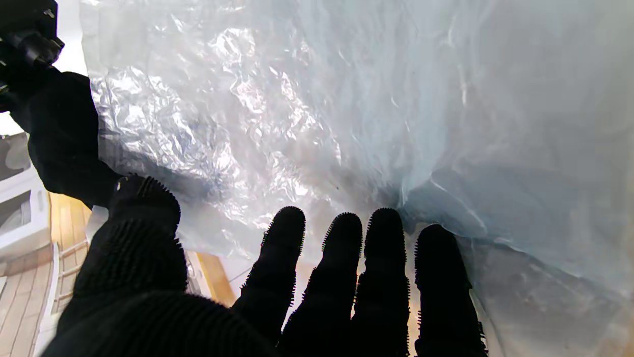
Compute the depth of the spot at (x=53, y=257) in camera coordinates. Tell me briefly.
The depth at the spot at (x=53, y=257) is 60.6 cm.
Compute the depth of the spot at (x=22, y=289) in camera coordinates. Tell me briefly.
The depth at the spot at (x=22, y=289) is 54.5 cm.
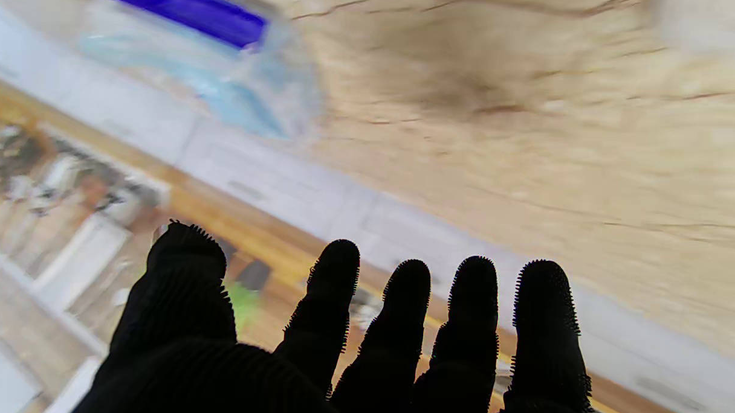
Compute the depth of the spot at (x=650, y=216) in camera coordinates. Tell me briefly.
The depth at the spot at (x=650, y=216) is 26.2 cm.
Compute the depth of the spot at (x=442, y=185) in camera coordinates. Tell me briefly.
The depth at the spot at (x=442, y=185) is 41.1 cm.
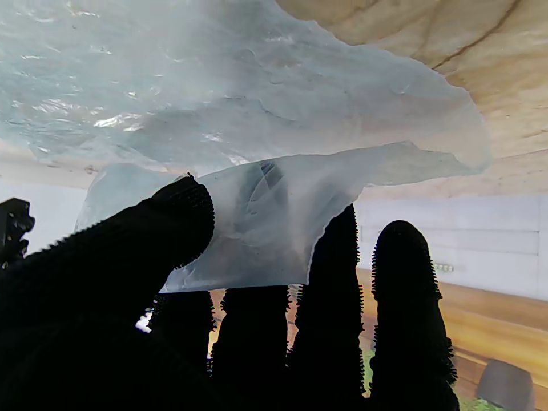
Compute the depth of the spot at (x=439, y=269) in camera coordinates. Tell me briefly.
The depth at the spot at (x=439, y=269) is 46.0 cm.
Compute the depth of the spot at (x=367, y=36) in camera coordinates. Tell me briefly.
The depth at the spot at (x=367, y=36) is 9.8 cm.
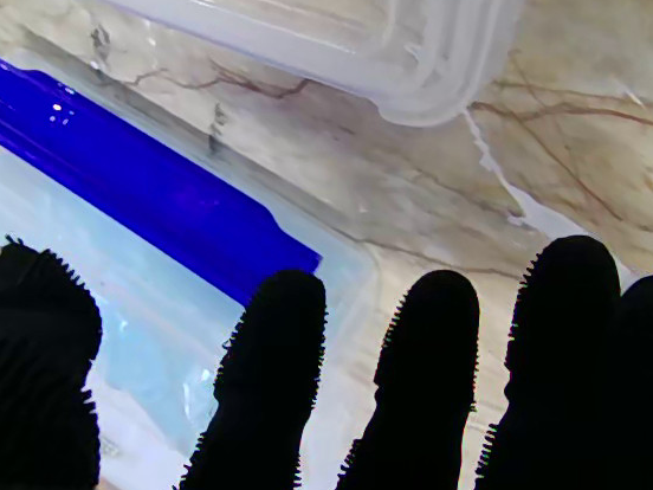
Compute the depth of the spot at (x=341, y=75) in camera coordinates. Tell me briefly.
The depth at the spot at (x=341, y=75) is 17.3 cm.
Compute the depth of the spot at (x=304, y=83) in camera coordinates. Tell me briefly.
The depth at the spot at (x=304, y=83) is 18.5 cm.
